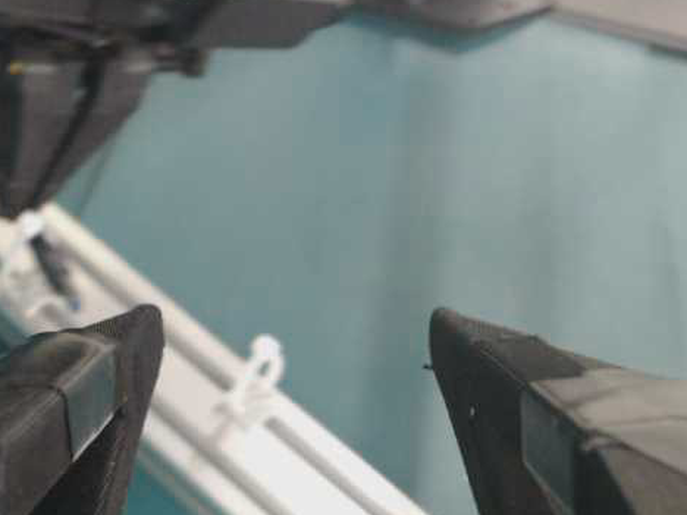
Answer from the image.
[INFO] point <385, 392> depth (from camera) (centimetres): 45.0
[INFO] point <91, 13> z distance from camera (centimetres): 29.2
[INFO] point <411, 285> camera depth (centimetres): 50.1
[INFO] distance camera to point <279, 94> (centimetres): 59.0
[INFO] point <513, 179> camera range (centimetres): 57.7
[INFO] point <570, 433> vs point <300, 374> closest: point <570, 433>
